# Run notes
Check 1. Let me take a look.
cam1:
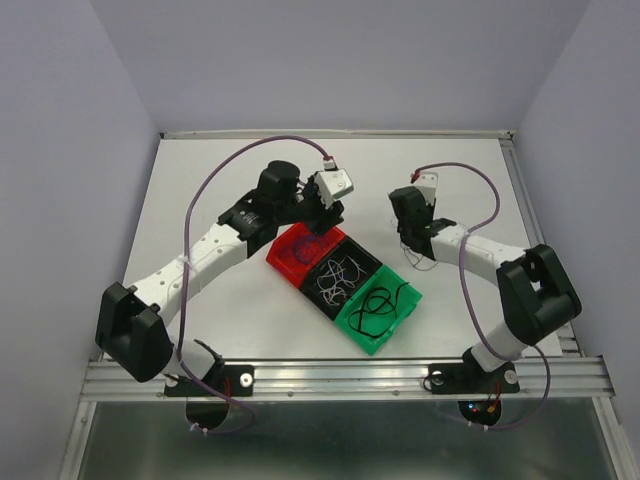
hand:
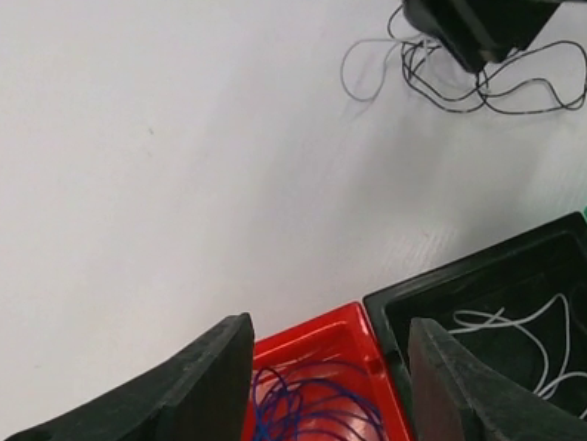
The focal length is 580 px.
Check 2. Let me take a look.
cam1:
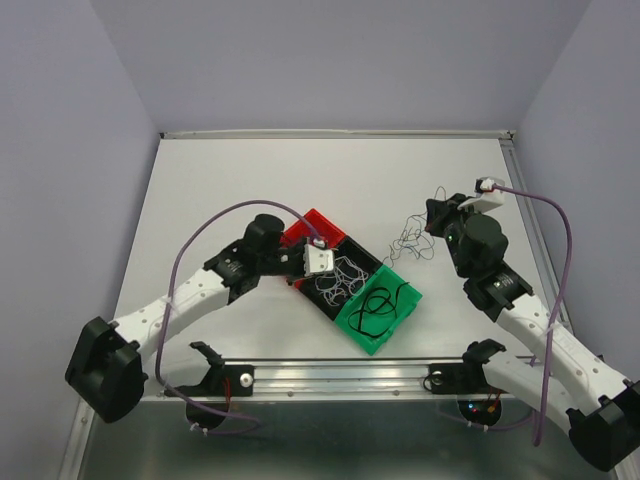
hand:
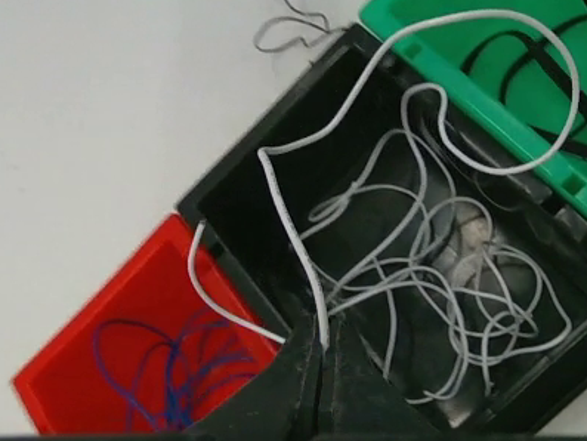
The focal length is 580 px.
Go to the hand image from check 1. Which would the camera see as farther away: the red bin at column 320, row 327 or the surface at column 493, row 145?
surface at column 493, row 145

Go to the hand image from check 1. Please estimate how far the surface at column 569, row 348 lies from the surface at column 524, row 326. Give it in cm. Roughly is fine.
3

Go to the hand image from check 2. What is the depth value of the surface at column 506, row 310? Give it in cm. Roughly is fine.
26

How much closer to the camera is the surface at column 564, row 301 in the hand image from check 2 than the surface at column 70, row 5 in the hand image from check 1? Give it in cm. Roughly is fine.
25

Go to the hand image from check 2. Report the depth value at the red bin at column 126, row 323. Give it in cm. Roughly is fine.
29

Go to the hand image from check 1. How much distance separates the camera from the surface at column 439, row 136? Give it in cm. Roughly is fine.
39

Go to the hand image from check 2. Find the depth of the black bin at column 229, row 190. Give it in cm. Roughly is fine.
28

